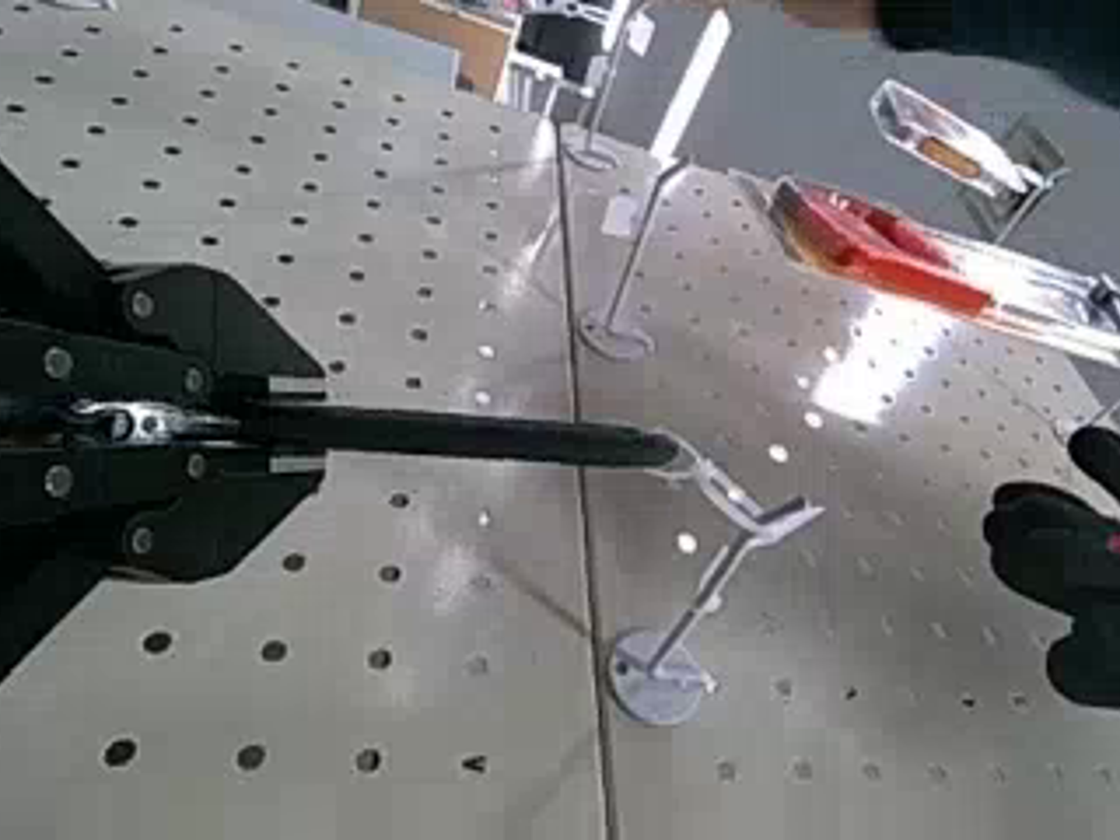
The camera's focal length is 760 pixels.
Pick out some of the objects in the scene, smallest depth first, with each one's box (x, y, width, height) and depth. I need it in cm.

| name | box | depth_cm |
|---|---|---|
| metal pegboard hook | [609, 434, 213, 290] | 24.9 |
| red packaged tool | [774, 178, 220, 137] | 33.3 |
| metal pegboard hook | [578, 158, 115, 202] | 36.4 |
| clear plastic package | [872, 80, 168, 120] | 47.1 |
| metal pegboard hook | [564, 0, 94, 172] | 48.1 |

